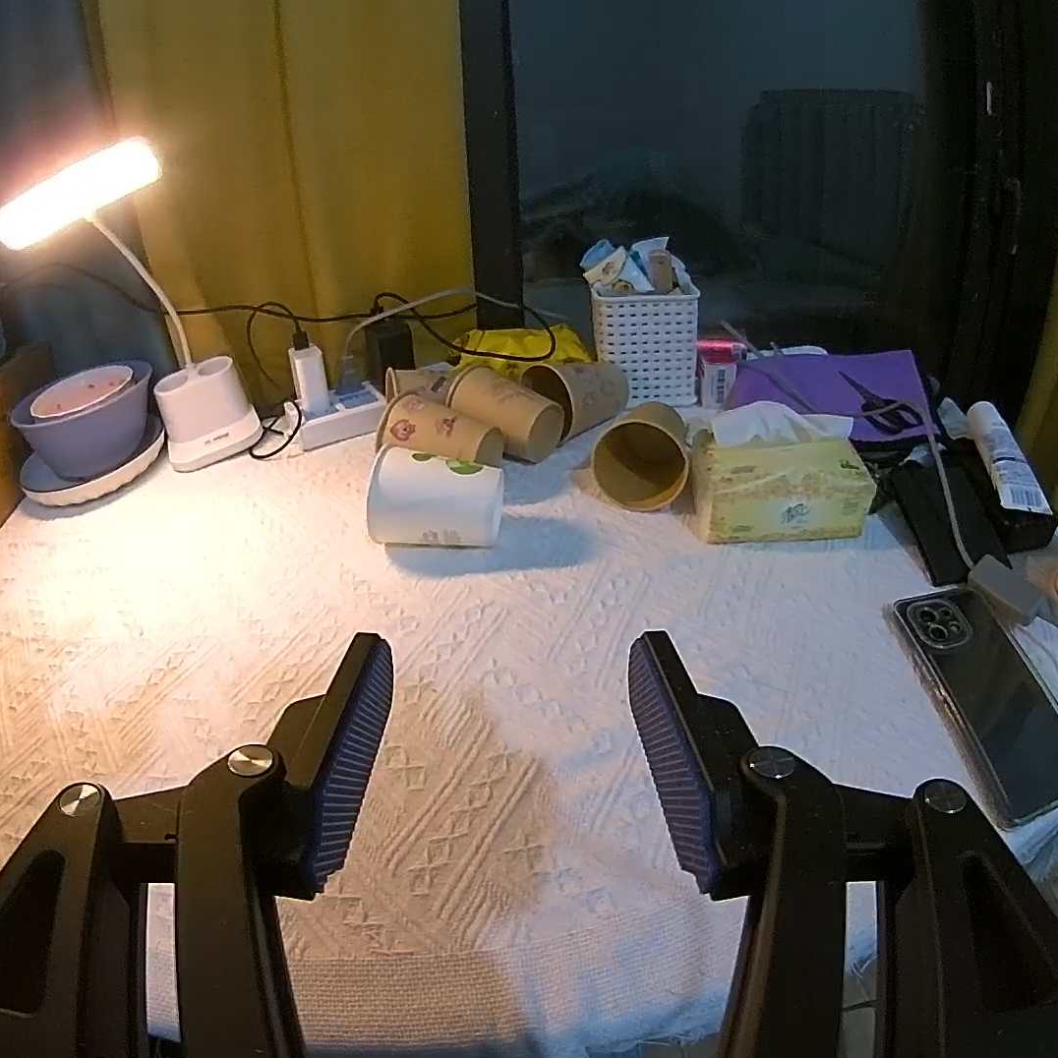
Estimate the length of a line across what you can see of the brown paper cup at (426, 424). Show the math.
Physical size ≈ 9.4 cm
Edges: (383, 418), (501, 436)
Size in the image = √((501 − 383)² + (436 − 418)²) = 119 px
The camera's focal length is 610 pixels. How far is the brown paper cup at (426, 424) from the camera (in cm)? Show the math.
Distance from the camera = focal length × physical size / size in the image = 610 × 9.4 / 119 = 48.2 cm
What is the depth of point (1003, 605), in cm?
28.7
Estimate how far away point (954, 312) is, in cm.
84.3
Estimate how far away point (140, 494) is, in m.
0.506
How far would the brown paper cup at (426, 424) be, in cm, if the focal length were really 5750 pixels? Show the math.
Distance from the camera = focal length × physical size / size in the image = 5750 × 9.4 / 119 = 454.2 cm
